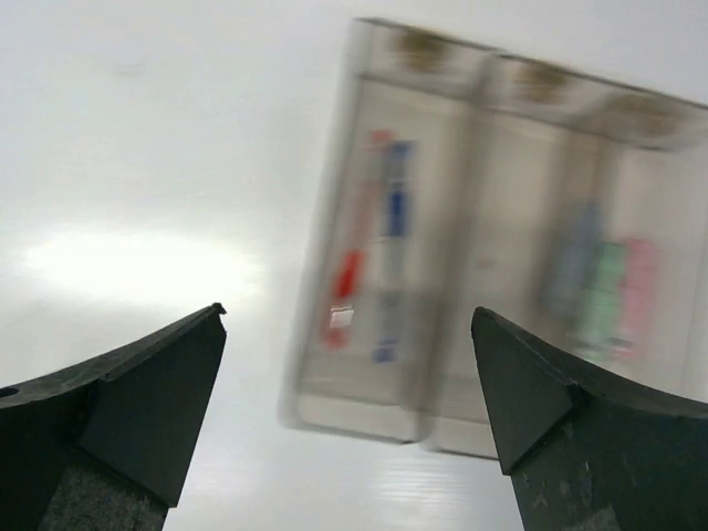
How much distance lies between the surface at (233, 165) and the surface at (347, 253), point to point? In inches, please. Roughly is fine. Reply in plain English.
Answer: A straight line from the surface at (233, 165) to the surface at (347, 253) would be 4in long.
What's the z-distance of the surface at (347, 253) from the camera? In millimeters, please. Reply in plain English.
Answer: The surface at (347, 253) lies at roughly 296mm from the camera.
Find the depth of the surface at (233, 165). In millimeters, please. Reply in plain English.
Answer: From the viewpoint of this photo, the surface at (233, 165) is 287mm away.
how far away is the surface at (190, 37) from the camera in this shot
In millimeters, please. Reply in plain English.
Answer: The distance between the lens and the surface at (190, 37) is 284mm.
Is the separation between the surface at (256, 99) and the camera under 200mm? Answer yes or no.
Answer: No
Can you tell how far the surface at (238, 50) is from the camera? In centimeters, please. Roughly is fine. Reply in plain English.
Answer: The distance from the camera to the surface at (238, 50) is 29cm.
